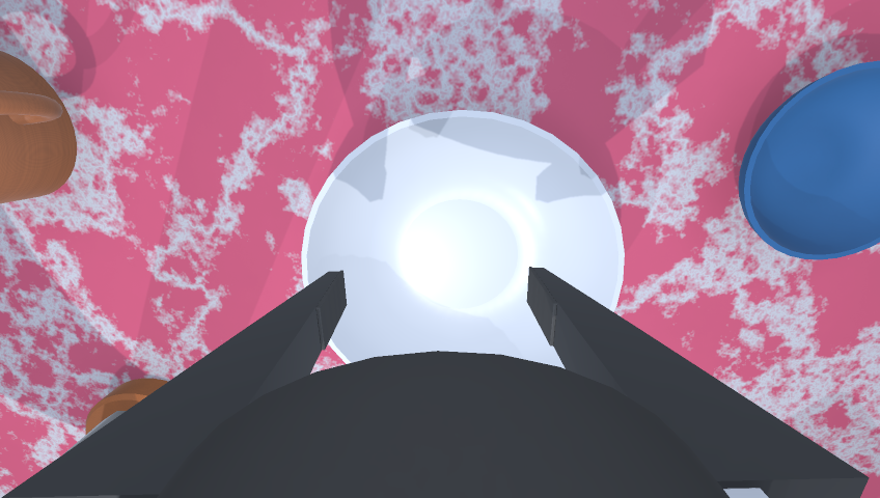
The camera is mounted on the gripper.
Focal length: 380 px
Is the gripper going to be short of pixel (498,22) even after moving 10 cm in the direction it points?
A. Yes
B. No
B.

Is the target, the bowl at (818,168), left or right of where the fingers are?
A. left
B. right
B.

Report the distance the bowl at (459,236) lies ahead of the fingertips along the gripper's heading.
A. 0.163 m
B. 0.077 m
B.

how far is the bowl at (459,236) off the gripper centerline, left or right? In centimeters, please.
right: 1.5 cm

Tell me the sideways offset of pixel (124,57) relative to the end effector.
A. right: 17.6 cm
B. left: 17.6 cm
B.

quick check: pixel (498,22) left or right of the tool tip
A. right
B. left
A.

